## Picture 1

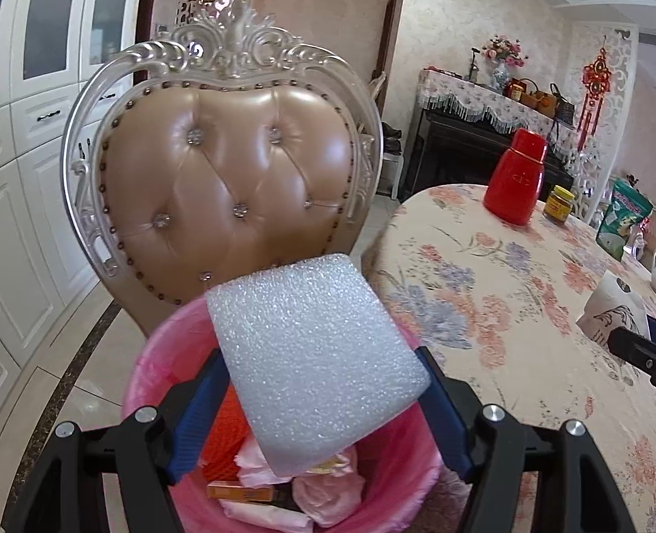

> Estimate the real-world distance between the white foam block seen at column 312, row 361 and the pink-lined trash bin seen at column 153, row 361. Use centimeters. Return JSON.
{"value_cm": 17.6}
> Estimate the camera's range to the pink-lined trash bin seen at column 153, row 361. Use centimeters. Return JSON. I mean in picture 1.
{"value_cm": 20.2}
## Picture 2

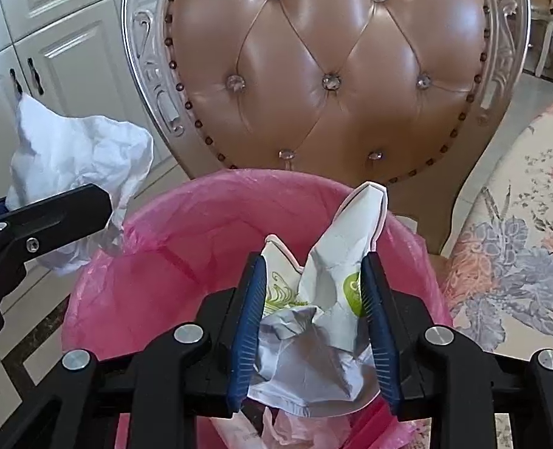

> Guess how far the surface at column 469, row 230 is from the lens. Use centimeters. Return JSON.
{"value_cm": 28.4}
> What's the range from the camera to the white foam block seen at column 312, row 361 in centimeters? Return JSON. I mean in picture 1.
{"value_cm": 9.3}
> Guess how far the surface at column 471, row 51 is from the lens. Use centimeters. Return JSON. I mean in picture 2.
{"value_cm": 39.4}
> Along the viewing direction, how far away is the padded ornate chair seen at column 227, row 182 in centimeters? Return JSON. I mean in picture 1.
{"value_cm": 42.0}
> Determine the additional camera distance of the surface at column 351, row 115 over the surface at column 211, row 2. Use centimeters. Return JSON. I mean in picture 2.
{"value_cm": 6.4}
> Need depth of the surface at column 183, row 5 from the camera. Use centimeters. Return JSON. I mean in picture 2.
{"value_cm": 39.7}
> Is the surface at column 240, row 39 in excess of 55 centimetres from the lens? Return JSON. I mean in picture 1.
{"value": false}
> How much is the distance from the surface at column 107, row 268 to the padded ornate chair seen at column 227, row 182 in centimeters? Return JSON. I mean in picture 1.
{"value_cm": 22.6}
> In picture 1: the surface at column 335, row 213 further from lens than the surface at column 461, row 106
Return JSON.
{"value": false}
